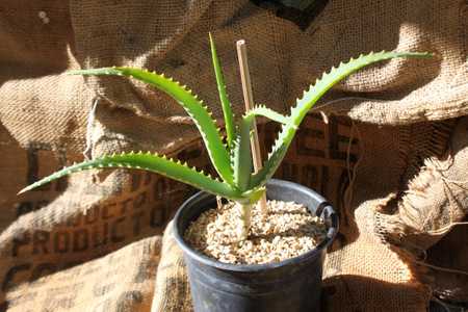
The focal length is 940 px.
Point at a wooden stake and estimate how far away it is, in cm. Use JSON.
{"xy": [249, 106], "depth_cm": 99.2}
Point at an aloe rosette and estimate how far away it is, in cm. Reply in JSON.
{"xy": [213, 141], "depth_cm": 97.2}
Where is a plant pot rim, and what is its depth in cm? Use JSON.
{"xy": [260, 266], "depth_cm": 95.5}
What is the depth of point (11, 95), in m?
1.27
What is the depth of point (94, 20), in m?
1.17
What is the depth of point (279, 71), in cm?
118.3
